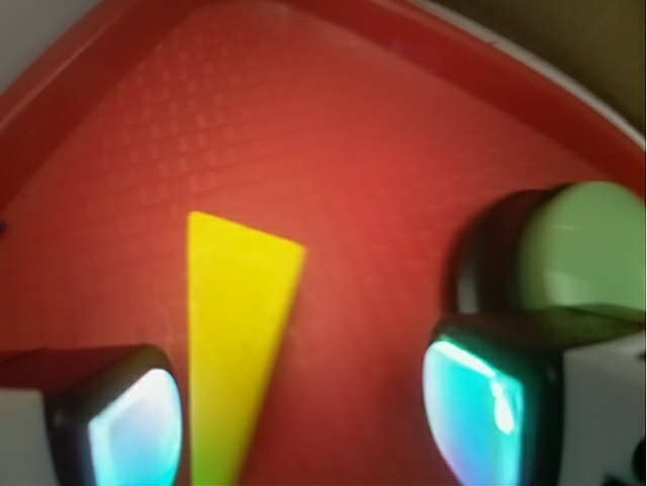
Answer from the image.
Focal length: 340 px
Q: closer one? point (25,109) / point (206,85)
A: point (25,109)
Q: How far off is point (152,186) from point (628,145)?
A: 20.5 cm
Q: Where along the depth axis is point (79,180), counting from the camera?
A: 10.3 cm
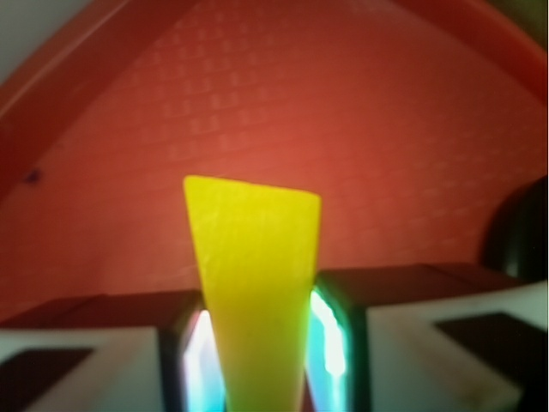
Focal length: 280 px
Q: How far off is point (262,44) from point (374,200)?
A: 7.3 cm
Q: Where along the depth axis is point (374,200), counting from the camera?
A: 9.2 cm
